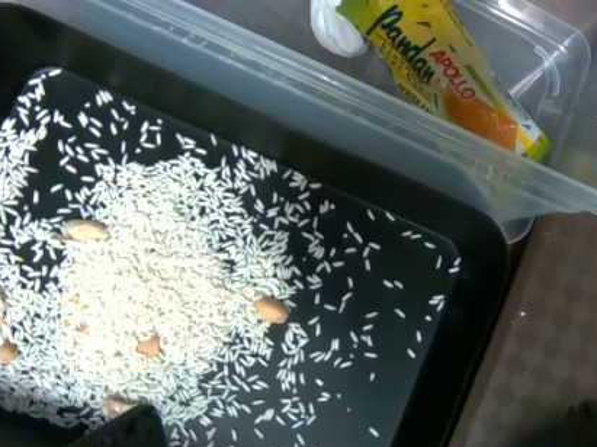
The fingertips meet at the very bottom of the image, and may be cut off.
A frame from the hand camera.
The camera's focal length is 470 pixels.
required fingertip move to reach the snack wrapper - right by 2.6 cm, up by 7.2 cm, forward by 18.3 cm
jaw tip to the black tray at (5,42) distance - 24.6 cm
